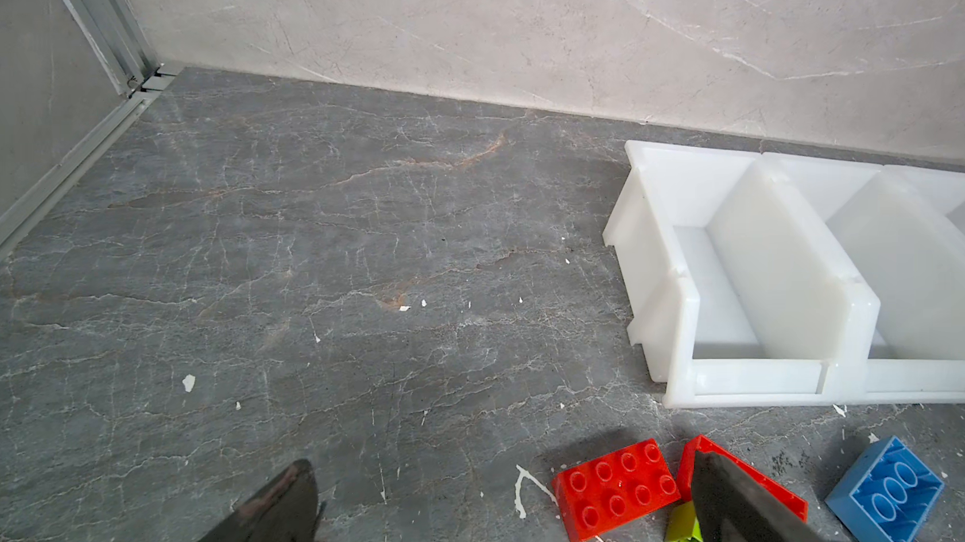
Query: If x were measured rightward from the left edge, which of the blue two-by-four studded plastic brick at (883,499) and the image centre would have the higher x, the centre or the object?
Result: the object
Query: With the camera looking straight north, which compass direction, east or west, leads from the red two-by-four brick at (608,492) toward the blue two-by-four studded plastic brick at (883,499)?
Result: east
